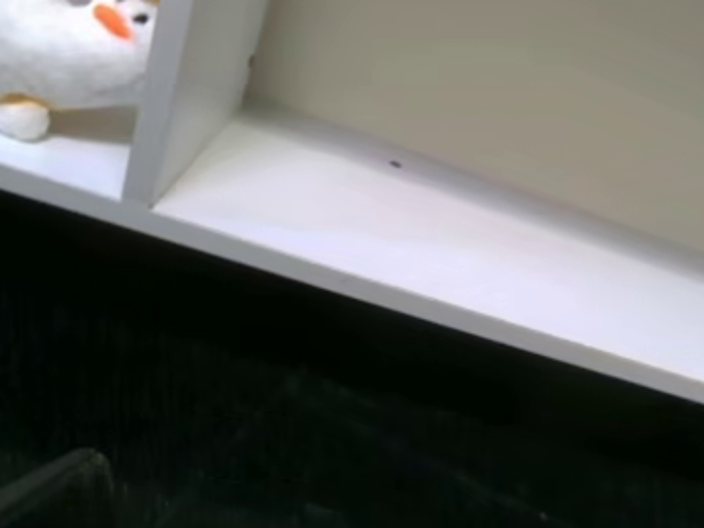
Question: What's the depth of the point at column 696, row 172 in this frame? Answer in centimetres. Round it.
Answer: 47

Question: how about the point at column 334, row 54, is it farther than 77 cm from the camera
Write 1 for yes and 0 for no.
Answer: 0

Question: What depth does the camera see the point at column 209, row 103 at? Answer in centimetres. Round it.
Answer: 36

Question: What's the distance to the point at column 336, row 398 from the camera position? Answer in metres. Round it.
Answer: 0.38

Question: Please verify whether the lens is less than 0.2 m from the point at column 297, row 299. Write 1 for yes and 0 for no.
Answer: 0

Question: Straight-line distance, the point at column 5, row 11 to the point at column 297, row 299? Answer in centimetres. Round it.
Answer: 22

